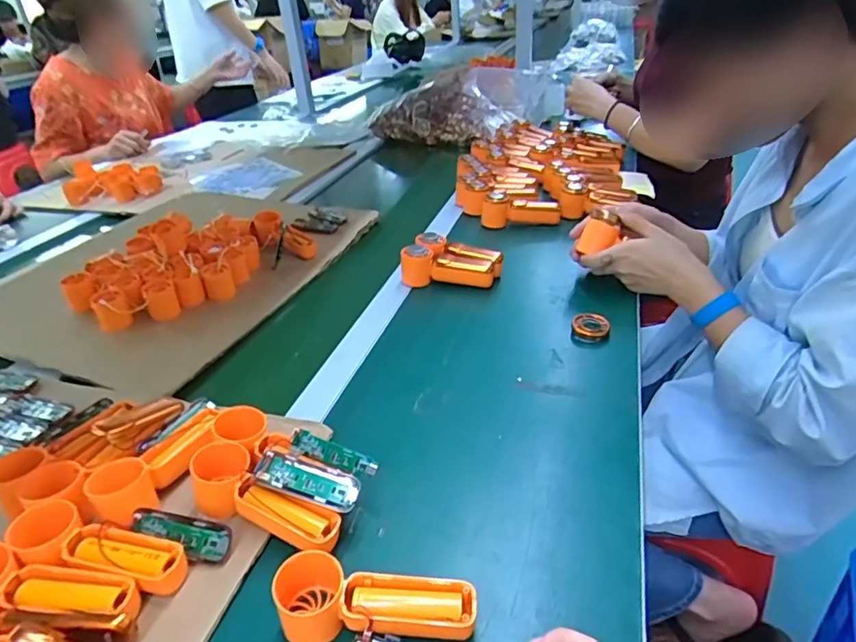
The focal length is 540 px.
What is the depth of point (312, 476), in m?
0.42
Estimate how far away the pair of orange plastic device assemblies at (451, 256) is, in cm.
75.8
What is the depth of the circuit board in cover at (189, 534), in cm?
41.0
